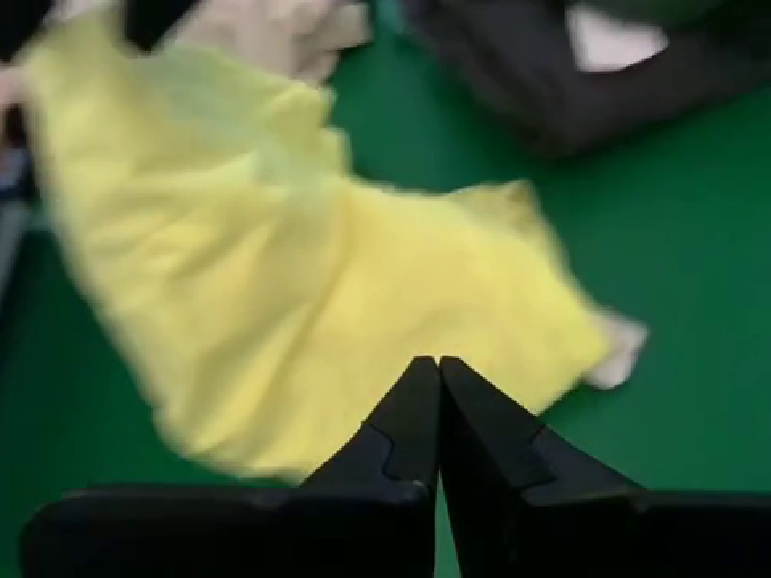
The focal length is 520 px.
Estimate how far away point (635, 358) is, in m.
0.235
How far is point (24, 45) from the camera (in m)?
0.170
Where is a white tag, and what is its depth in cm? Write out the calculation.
Position in the image: (614, 42)
Edges: (571, 37), (665, 37)
Size in the image = 665 − 571 = 94 px
Actual size ≈ 4.3 cm
Distance = focal length × actual size / size in the image = 520 × 4.3 / 94 = 23.8 cm
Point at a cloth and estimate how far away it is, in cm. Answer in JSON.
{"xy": [278, 275], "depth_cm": 22.2}
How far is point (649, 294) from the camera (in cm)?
24.6
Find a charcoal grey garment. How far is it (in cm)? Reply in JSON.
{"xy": [495, 39], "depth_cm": 27.7}
